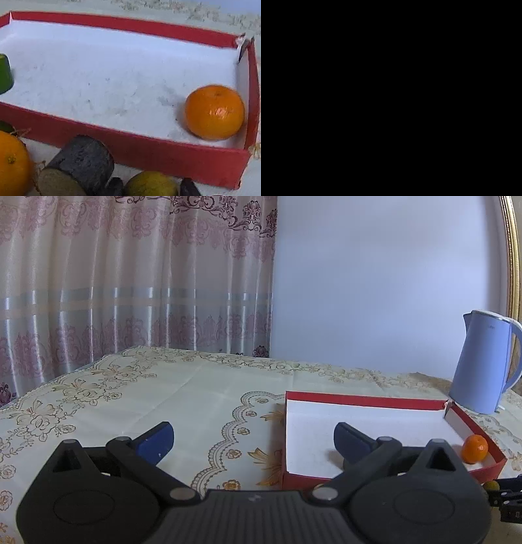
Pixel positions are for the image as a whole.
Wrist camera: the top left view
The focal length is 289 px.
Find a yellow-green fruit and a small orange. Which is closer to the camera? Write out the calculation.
Yellow-green fruit: pixel (152, 195), depth ≈ 13.2 cm
Small orange: pixel (214, 112), depth ≈ 19.9 cm
Compare the depths: 13.2 < 19.9
Answer: yellow-green fruit
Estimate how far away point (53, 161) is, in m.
0.151
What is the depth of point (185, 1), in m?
0.557
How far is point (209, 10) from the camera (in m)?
0.525
